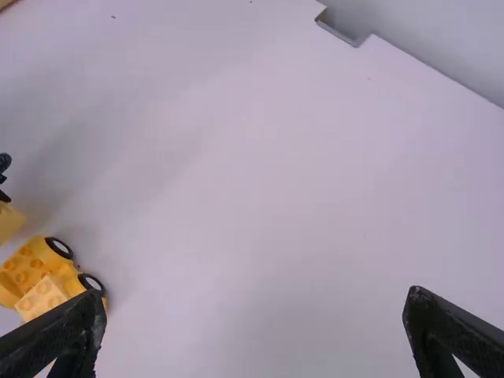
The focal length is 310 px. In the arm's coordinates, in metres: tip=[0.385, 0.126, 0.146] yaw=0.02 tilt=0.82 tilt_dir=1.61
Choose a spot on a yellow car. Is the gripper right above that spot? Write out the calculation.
Yellow car: at (41, 277)
Where the gripper would land: (261, 308)
Gap right in the picture: about -0.186 m
Gap up in the picture: about 0.026 m
Picture right, in the arm's axes = (cos(yaw), sin(yaw)) = (cos(0.02), sin(0.02)) = (1.000, 0.020)
Picture up, in the arm's axes = (-sin(yaw), cos(yaw)) = (-0.020, 1.000)
Move = gap right * picture right + gap up * picture up = -0.186 * (1.000, 0.020) + 0.026 * (-0.020, 1.000) = (-0.187, 0.022) m
Goal = tip + move = (0.385, 0.126) + (-0.187, 0.022) = (0.198, 0.148) m
Length of the move = sqrt((-0.187)^2 + 0.022^2) = 0.188 m
Lined up (within 0.02 m)? 0.188 >= 0.02, so no
